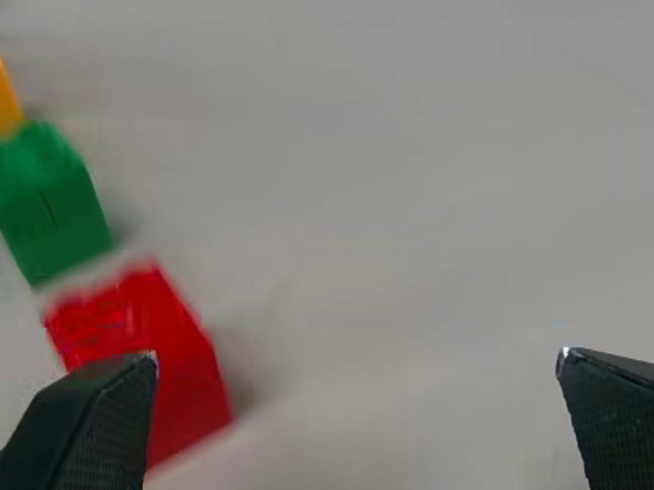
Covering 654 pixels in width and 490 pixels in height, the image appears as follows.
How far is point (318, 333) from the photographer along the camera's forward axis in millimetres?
176

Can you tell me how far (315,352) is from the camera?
171 millimetres

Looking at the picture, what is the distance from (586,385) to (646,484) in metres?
0.019

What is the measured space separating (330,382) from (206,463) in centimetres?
3.7

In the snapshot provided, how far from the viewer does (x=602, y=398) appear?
0.291 feet

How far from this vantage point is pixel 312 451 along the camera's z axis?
0.482ft

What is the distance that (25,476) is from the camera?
0.061 m

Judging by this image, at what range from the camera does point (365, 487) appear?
5.38 inches

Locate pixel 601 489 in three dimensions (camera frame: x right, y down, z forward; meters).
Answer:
(0.038, 0.034, 0.089)

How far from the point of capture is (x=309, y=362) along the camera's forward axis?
0.553 feet

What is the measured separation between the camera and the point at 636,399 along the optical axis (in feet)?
0.262

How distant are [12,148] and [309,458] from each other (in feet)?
0.413

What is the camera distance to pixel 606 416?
0.289ft

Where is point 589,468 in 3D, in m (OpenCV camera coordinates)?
(0.038, 0.032, 0.093)

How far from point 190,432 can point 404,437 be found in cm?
4.9

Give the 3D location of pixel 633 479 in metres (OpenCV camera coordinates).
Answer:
(0.039, 0.030, 0.080)
